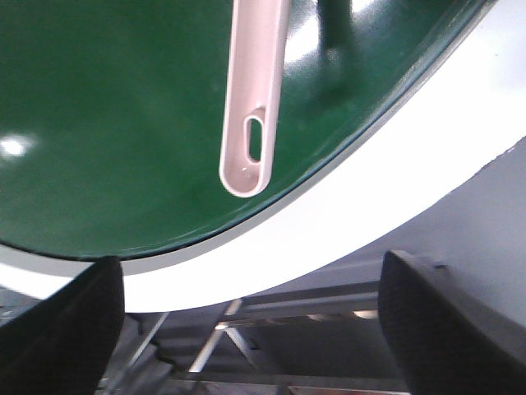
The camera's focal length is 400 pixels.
1. From the tips of the fingers, how far is it to the handle? No need to be exact. Tell me briefly.
Roughly 6 in.
